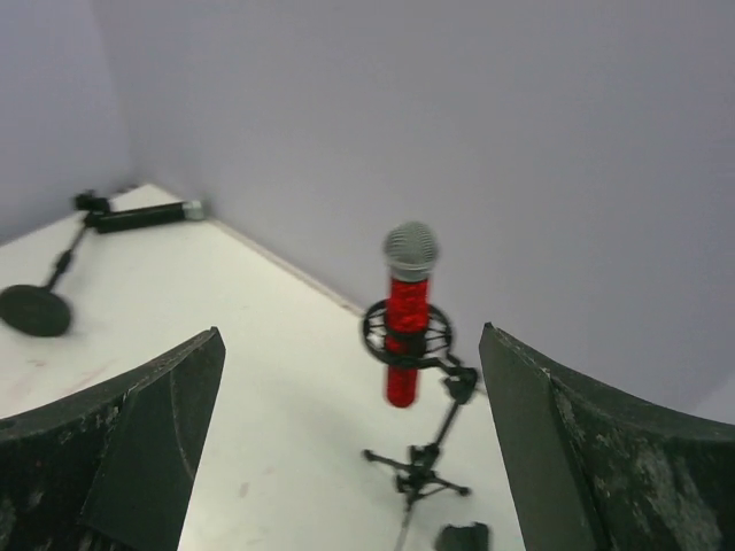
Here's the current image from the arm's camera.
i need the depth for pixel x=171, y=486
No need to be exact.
107 mm

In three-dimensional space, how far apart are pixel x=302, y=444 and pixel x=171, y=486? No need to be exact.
596 mm

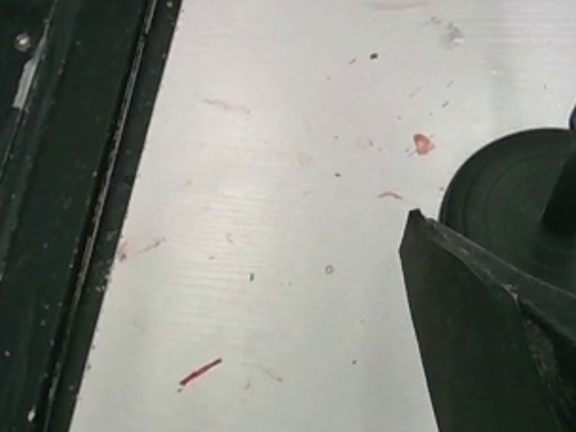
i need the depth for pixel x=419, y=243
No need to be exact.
143 mm

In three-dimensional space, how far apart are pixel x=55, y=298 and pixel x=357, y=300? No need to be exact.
163 mm

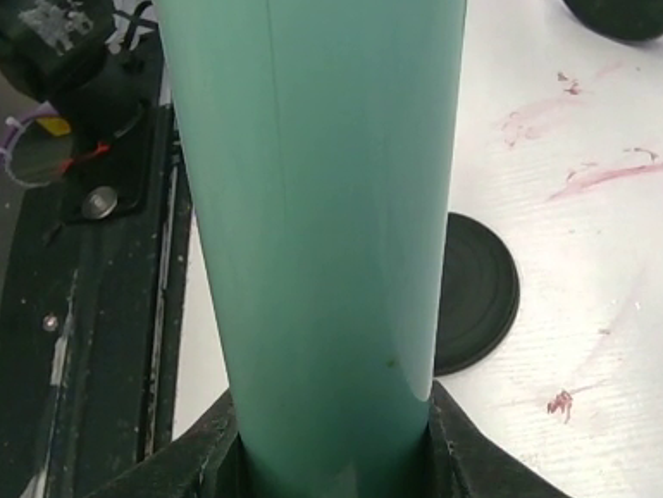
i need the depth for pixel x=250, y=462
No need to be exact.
113 mm

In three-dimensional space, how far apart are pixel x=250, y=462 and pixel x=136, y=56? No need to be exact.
568 mm

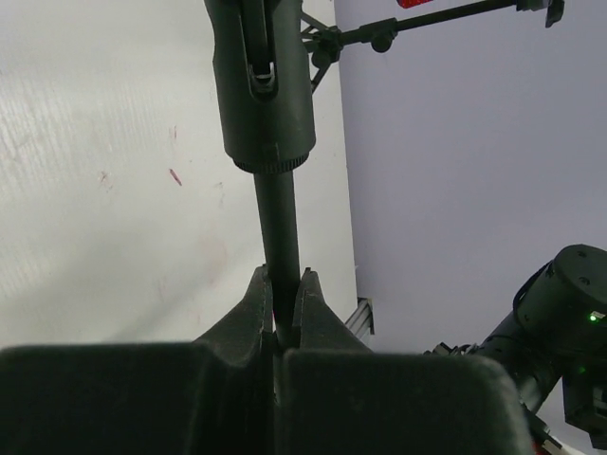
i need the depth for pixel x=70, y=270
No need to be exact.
276 mm

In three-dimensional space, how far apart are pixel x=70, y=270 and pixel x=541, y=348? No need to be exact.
356 mm

